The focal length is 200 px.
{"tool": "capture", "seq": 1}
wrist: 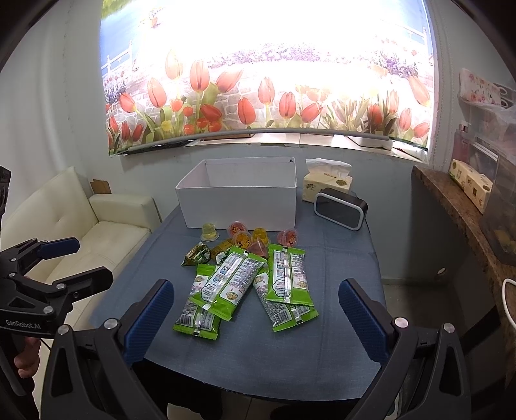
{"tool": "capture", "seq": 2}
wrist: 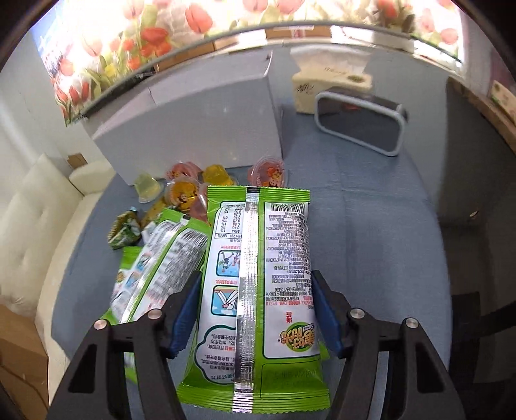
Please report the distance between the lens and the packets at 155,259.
~170 millimeters.
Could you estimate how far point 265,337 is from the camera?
~84 millimeters.
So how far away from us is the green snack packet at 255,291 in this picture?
~98 millimeters.
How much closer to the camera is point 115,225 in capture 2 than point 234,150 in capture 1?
516 millimeters.
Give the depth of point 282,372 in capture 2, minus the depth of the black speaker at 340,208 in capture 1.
-381 millimeters.
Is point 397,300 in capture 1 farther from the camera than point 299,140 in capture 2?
Yep.
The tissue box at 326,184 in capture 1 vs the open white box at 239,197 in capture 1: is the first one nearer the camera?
Nope.
